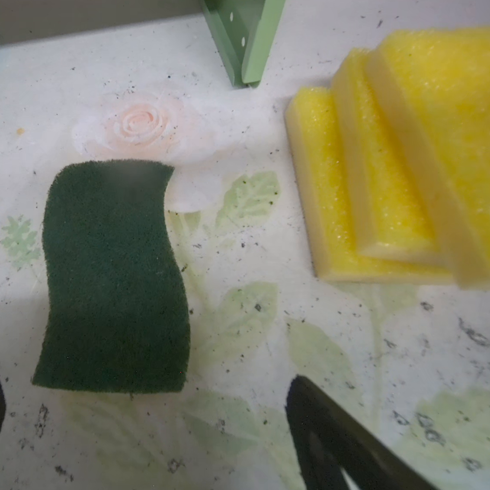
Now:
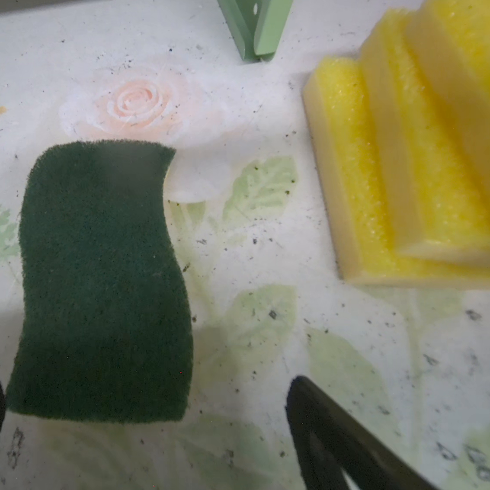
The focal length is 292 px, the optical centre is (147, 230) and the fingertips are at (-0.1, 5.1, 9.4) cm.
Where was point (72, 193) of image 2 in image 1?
[87, 205]
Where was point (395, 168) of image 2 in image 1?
[356, 184]
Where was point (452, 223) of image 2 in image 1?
[397, 229]
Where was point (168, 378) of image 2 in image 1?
[170, 357]
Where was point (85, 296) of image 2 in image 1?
[101, 291]
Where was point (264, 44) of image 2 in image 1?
[250, 74]
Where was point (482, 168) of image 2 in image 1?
[420, 185]
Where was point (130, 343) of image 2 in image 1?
[138, 329]
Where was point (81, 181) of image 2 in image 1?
[94, 195]
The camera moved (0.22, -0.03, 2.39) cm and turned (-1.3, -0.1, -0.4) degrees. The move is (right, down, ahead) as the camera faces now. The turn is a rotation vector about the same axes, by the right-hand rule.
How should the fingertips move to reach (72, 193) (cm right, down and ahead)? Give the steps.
In image 1: (87, 205)
Lens distortion: small
With the camera's turn undone = (87, 205) rotated by (1.3, 0.1, 0.4) degrees = (88, 198)
Disparity in x = 88 − 72 = 16 px
Pixels from centre = 88 − 147 = -59 px
Depth = (focal length × move right − pixels from centre × move ahead) / disparity = (292 × 0.22 − (-59) × 2.39) / 16 = (64.24 − (-141.01)) / 16 = 205.25 / 16 = 12.8 cm
Right of the camera = (x − centre x) × depth / focal length = (72 − 147) × 12.8 / 292 = -3.3 cm
Down from the camera = (y − centre y) × depth / focal length = (193 − 230) × 12.8 / 292 = -1.6 cm
From the fingertips = (right, down, depth) − fingertips = (-3.3, -1.6, 12.8) − (-0.1, 5.1, 9.4) = (-3.2, -6.7, 3.4) cm
Between the fingers? no
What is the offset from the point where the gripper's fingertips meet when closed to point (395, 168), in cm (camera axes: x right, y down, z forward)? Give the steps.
In image 1: (356, 184)
Lens distortion: small
With the camera's turn undone = (356, 184) rotated by (1.3, 0.1, 0.4) degrees = (358, 179)
Disparity in x = 358 − 395 = -37 px
Pixels from centre = 358 − 147 = 211 px
Depth = (focal length × move right − pixels from centre × move ahead) / disparity = (292 × 0.22 − 211 × 2.39) / (-37) = (64.24 − 504.29) / (-37) = -440.05 / (-37) = 11.9 cm
Right of the camera ≈ 10.2 cm
Down from the camera ≈ -2.3 cm
From the fingertips = (right, down, depth) − fingertips = (10.2, -2.3, 11.9) − (-0.1, 5.1, 9.4) = (10.3, -7.4, 2.5) cm
Between the fingers? no
